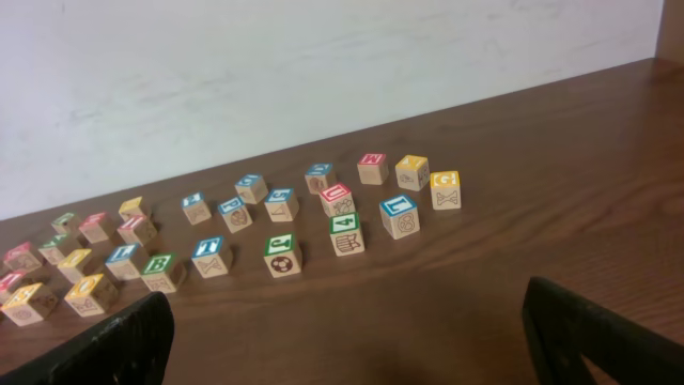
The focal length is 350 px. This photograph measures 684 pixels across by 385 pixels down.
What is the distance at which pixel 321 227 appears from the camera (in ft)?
1.33

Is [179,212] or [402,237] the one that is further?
[179,212]

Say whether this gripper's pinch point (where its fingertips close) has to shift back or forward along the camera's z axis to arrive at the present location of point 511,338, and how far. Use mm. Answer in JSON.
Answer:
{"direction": "forward", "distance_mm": 149}

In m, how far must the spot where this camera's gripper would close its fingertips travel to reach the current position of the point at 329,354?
0.20

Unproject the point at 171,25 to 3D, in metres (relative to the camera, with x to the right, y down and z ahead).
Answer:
(-0.246, -0.244, 0.506)

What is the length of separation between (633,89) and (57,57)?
855 millimetres

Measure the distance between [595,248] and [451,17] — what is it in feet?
1.26

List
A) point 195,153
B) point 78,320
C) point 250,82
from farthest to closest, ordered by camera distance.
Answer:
point 195,153, point 250,82, point 78,320

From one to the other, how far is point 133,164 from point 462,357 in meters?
0.61

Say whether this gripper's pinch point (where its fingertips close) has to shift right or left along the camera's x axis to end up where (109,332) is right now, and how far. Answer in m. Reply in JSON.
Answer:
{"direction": "left", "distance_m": 0.048}

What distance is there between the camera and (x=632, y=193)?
332 mm

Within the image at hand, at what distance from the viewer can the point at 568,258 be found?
0.29 metres

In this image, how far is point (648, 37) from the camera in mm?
542

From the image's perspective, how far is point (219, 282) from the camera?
0.36m

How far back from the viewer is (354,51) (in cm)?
53.5

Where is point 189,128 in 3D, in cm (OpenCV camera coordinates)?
(-25.3, -10.6, 58.8)

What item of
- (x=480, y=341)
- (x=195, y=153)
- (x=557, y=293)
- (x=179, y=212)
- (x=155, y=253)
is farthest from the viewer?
(x=195, y=153)

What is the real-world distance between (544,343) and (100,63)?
652 millimetres

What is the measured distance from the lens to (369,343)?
26.7 cm

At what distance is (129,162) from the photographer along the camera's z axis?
61.4cm

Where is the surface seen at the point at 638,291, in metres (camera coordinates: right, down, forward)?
(0.218, 0.073, 0.250)

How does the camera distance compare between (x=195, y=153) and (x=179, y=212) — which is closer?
(x=179, y=212)

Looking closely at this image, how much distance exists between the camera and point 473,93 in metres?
0.58

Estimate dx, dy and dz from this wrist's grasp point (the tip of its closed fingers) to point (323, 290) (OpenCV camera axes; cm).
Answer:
(-1.4, 5.8, 22.9)

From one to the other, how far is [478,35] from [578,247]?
0.37 meters

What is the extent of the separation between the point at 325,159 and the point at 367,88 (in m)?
0.14

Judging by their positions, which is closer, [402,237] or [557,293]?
[557,293]
